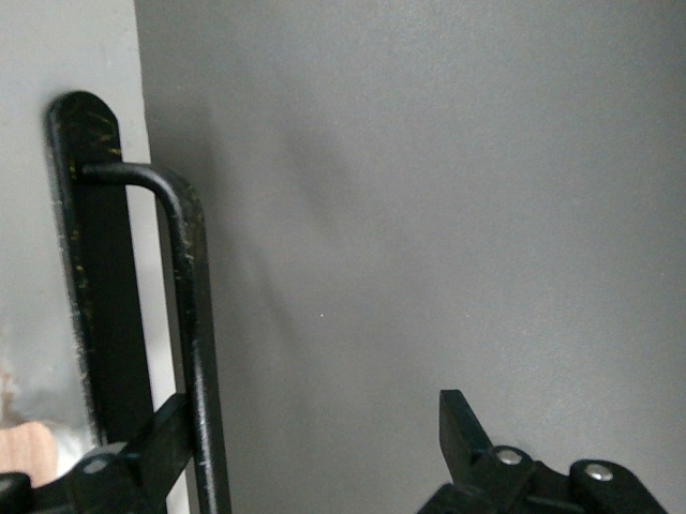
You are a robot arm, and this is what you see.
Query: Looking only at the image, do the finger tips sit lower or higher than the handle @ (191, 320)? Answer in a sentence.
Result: In the image, the finger tips appear lower than the handle @ (191, 320).
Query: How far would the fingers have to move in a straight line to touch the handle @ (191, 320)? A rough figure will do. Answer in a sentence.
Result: The handle @ (191, 320) is 7 centimetres away.
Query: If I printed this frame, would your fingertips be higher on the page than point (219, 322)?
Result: No.
